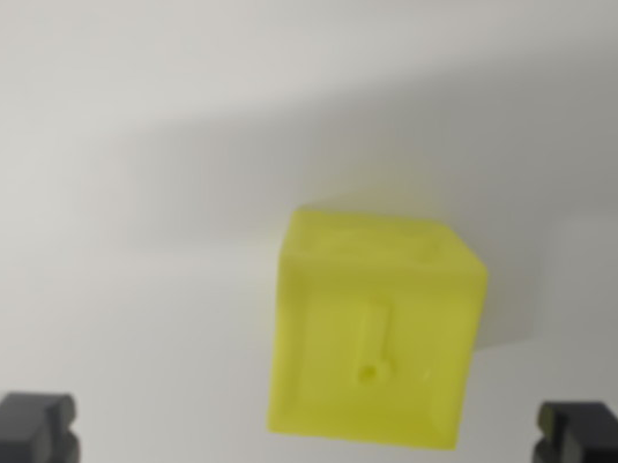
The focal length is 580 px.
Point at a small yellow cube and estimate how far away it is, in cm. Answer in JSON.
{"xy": [380, 295], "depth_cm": 15.3}
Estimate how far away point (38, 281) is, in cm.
20.8
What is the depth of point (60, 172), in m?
0.197
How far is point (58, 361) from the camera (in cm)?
21.7
